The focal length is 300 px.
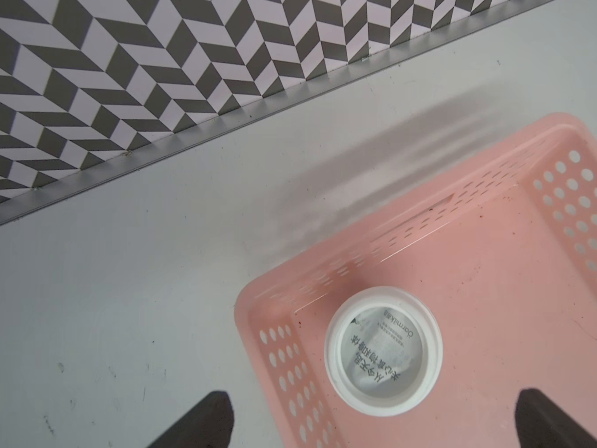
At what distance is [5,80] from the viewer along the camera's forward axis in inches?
10.30

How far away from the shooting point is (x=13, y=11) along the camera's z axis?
0.222 meters

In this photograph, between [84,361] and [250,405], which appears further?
[84,361]

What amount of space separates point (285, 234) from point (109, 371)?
0.611 feet

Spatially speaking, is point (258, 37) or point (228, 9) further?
point (258, 37)

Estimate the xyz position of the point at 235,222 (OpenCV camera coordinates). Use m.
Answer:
(-0.056, -0.001, 0.306)

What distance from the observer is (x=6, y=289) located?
341mm

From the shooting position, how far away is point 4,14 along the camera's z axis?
223 millimetres

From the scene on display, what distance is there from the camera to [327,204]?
288mm

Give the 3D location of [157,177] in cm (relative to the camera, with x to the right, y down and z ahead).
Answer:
(-13.7, -4.3, 33.6)

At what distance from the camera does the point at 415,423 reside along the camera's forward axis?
22.2 cm

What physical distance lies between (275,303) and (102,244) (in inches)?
8.15

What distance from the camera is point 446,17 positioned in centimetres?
28.9

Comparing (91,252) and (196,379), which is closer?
(196,379)

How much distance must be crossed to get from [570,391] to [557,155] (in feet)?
0.574

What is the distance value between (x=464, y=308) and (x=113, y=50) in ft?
1.095

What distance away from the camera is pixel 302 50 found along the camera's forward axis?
291 mm

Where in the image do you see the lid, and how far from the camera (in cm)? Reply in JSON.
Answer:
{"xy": [382, 356], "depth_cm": 17.5}
